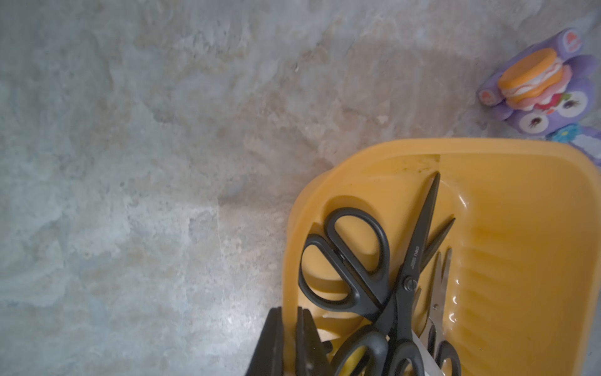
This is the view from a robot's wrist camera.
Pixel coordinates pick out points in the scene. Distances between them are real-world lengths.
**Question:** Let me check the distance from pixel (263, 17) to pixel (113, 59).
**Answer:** about 8.3 cm

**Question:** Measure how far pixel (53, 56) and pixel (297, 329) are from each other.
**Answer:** about 16.9 cm

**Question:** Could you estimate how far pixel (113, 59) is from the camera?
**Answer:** about 11.1 cm

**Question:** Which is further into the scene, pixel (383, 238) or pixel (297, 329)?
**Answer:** pixel (383, 238)

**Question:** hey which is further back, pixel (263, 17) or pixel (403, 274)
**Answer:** pixel (403, 274)

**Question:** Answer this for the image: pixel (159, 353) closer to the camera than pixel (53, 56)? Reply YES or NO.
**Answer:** NO

